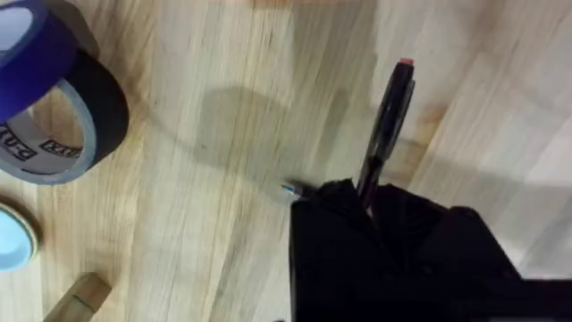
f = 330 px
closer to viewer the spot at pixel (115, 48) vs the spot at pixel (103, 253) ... the spot at pixel (115, 48)
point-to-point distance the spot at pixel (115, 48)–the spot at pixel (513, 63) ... 0.293m
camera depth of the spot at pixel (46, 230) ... 0.319m
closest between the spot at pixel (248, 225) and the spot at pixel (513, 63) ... the spot at pixel (513, 63)
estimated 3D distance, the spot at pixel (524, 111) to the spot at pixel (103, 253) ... 0.398m
